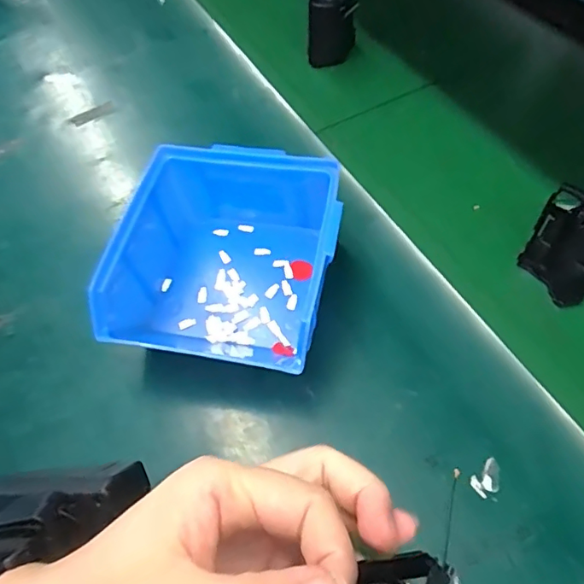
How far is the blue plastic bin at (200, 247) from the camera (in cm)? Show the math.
Opposite edges: (112, 233), (326, 271)
True span ≈ 13.6 cm
Apparent span = √((326 − 112)² + (271 − 233)²) = 217 px
Focal length ≈ 520 px
Depth = focal length × true span ÷ apparent span = 520 × 13.6 ÷ 217 = 32.6 cm
